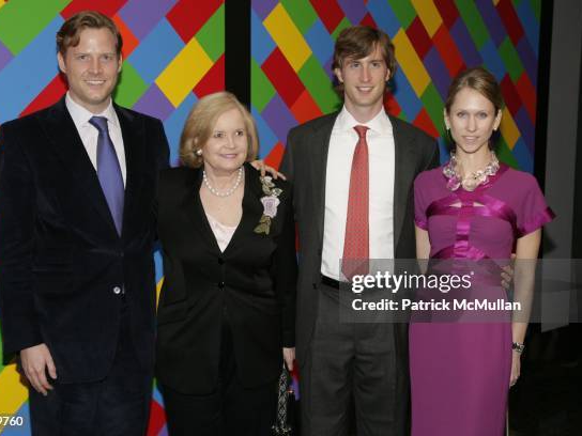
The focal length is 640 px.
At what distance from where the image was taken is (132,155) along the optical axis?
2.31 metres

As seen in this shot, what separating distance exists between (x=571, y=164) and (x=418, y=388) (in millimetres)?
3736

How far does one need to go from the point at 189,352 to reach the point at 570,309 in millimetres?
4513

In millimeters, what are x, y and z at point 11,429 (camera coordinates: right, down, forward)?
(-1233, 931, 2812)

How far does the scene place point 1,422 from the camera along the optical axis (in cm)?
278

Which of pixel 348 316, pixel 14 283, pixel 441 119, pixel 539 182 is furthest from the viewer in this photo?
pixel 539 182

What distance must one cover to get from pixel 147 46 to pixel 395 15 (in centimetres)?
174

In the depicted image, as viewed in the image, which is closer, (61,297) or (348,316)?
(61,297)

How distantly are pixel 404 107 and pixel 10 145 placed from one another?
267cm

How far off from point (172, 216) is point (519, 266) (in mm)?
1259

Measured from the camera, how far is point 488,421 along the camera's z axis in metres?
2.34

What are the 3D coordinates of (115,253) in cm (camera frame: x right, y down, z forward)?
(-60, 12, 217)

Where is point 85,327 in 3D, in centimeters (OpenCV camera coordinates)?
(-70, 37, 218)

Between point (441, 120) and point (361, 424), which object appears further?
point (441, 120)

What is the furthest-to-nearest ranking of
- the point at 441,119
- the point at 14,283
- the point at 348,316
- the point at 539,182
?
the point at 539,182, the point at 441,119, the point at 348,316, the point at 14,283

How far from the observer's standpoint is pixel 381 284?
2.57 m

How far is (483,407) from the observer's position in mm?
2336

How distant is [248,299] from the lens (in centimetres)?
225

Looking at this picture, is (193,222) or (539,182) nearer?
(193,222)

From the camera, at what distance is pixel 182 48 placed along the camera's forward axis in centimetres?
310

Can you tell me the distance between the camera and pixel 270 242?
7.49 ft

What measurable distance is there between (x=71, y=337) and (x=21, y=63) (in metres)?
1.20

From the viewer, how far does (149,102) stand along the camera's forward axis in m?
3.03
